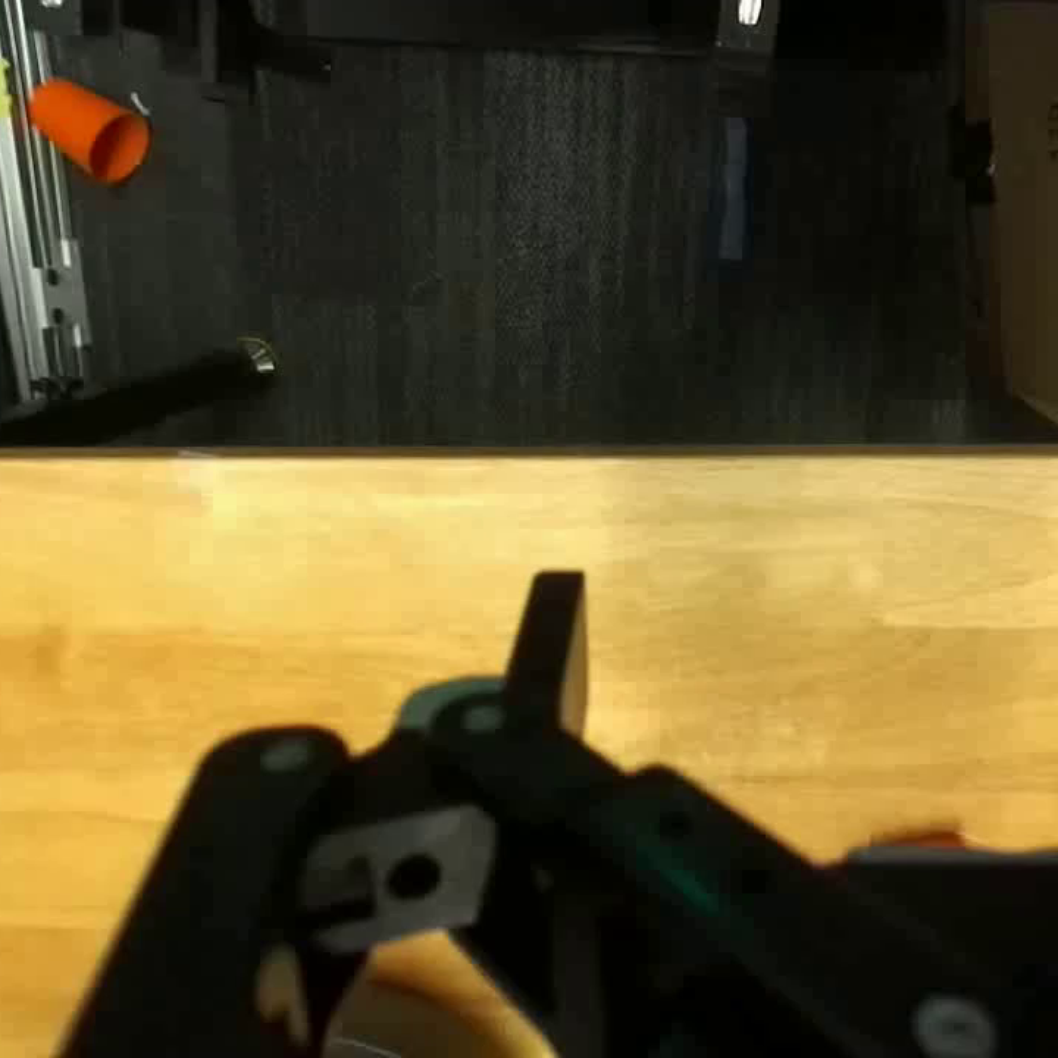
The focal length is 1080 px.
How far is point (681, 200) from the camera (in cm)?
106.1
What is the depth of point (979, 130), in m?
0.894
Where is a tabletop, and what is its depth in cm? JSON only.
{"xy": [773, 545], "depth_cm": 42.8}
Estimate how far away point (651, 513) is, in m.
0.427
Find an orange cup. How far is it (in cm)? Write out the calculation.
Pixel: (74, 122)
Edges: (70, 162), (102, 96)
Size in pixels = √((102 - 70)² + (162 - 96)²) = 73 px
Actual size ≈ 7.0 cm
Distance = focal length × actual size / size in pixels = 1080 × 7.0 / 73 = 103.6 cm
